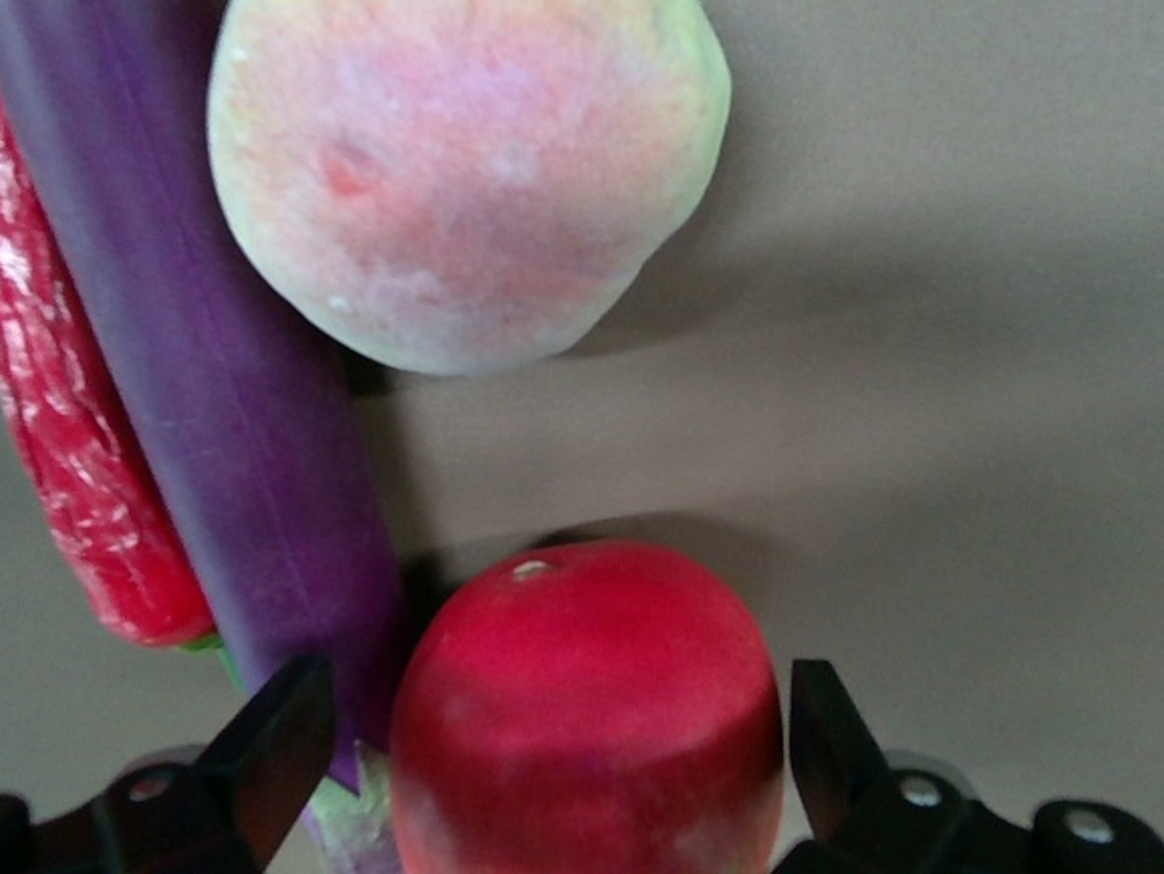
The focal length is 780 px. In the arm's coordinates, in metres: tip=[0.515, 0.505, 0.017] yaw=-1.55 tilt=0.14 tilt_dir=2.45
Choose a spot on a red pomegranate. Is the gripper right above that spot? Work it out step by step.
Red pomegranate: pixel (583, 711)
Going straight down, the gripper lands at: (568, 677)
Error right in the picture ≈ 0.007 m
Error up in the picture ≈ 0.016 m (measured in the arm's xy plane; from this camera angle, the point appears below the landing spot)
Picture right, in the arm's axes = (cos(yaw), sin(yaw)) = (cos(-1.55), sin(-1.55)) = (0.021, -1.000)
Picture up, in the arm's axes = (-sin(yaw), cos(yaw)) = (1.000, 0.021)
Move = error right × picture right + error up × picture up = 0.007 × (0.021, -1.000) + 0.016 × (1.000, 0.021) = (0.016, -0.007) m
New position = tip + move = (0.515, 0.505) + (0.016, -0.007) = (0.531, 0.498) m
Distance to move = √(0.016² + (-0.007)²) = 0.017 m
Lined up (within 0.02 m)? 0.017 < 0.02, so yes
